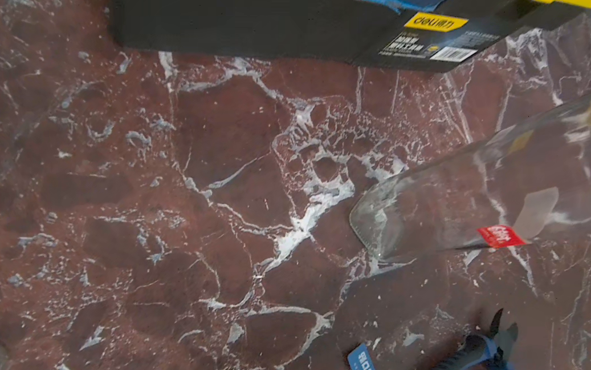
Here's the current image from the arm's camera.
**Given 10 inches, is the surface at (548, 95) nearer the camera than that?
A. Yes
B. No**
B

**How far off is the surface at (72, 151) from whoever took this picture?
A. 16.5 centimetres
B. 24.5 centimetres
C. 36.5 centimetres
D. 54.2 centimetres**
B

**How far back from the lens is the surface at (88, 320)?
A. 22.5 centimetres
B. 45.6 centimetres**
A

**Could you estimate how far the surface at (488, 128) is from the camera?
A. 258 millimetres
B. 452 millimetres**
B

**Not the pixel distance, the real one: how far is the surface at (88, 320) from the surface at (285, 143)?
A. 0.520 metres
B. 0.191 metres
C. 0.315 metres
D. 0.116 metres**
B

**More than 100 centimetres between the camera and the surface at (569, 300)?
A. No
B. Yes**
A

